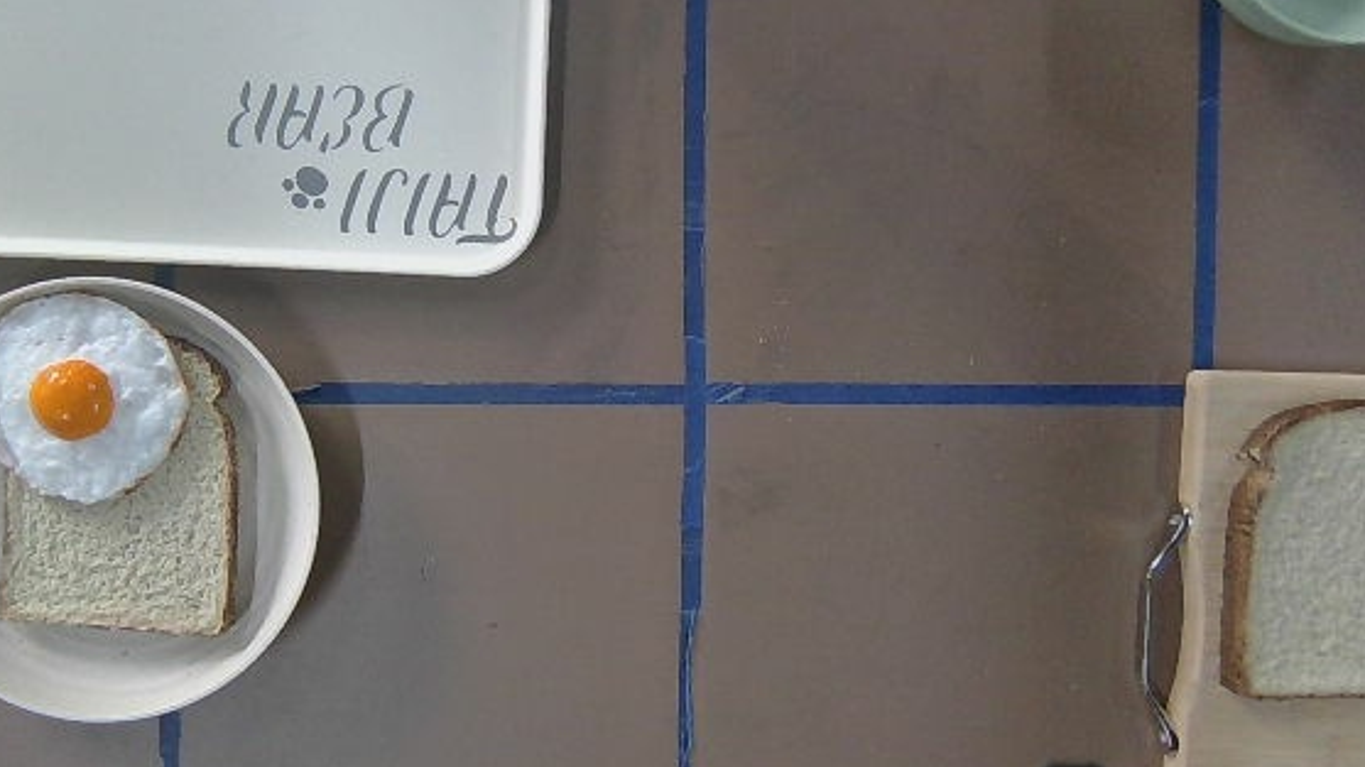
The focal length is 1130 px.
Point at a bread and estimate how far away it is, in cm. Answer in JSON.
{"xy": [1300, 569], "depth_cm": 50.9}
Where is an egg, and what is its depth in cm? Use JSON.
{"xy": [82, 390], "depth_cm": 48.8}
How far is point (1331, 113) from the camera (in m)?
0.523
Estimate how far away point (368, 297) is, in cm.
52.3
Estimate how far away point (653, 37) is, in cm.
51.8
